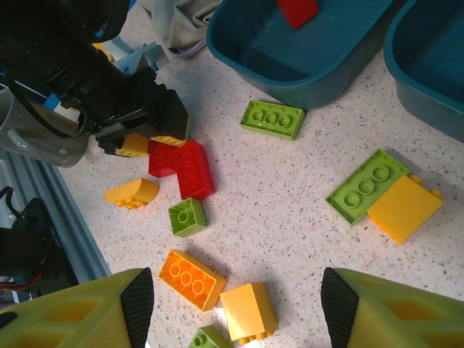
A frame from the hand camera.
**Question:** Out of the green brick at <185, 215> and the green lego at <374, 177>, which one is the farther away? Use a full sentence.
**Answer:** Of the green brick at <185, 215> and the green lego at <374, 177>, the more remote from the camera is the green brick.

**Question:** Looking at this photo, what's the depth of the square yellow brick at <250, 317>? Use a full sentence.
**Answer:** The picture puts the square yellow brick at <250, 317> at a depth of 0.227 metres.

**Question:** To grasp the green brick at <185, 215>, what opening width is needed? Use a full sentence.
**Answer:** The real width of the green brick at <185, 215> is roughly 0.037 metres.

